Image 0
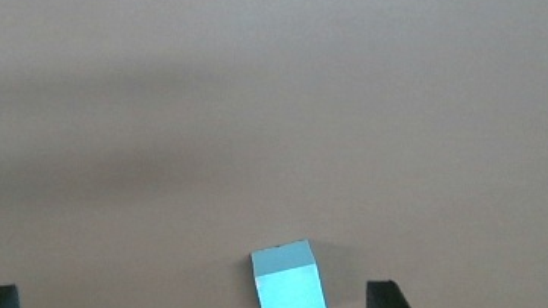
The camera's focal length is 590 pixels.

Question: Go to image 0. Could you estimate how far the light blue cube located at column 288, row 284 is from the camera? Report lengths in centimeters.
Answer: about 57 centimetres

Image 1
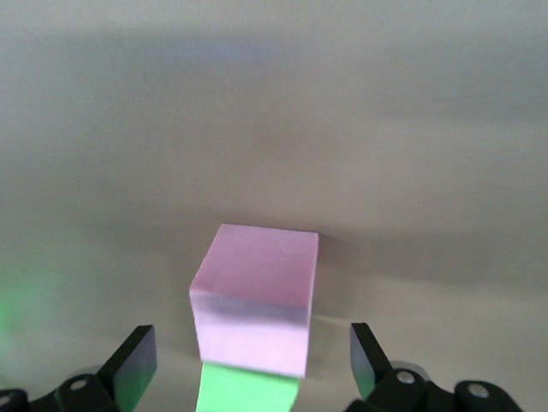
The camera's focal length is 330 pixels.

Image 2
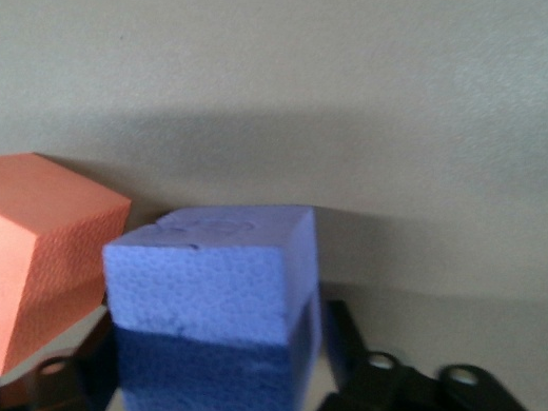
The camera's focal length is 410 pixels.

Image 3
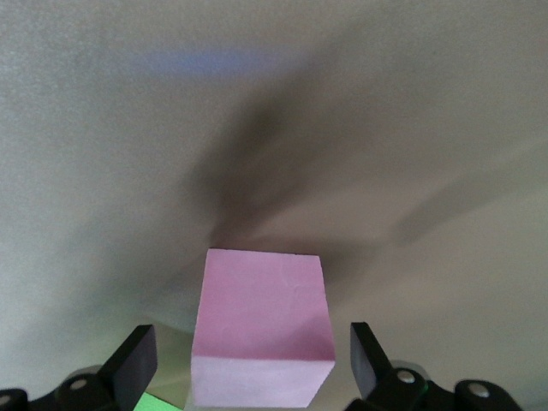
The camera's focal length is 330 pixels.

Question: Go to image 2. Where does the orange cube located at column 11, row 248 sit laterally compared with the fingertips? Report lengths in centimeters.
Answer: 7 centimetres to the left

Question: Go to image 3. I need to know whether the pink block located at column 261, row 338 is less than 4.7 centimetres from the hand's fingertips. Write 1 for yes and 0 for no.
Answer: 1

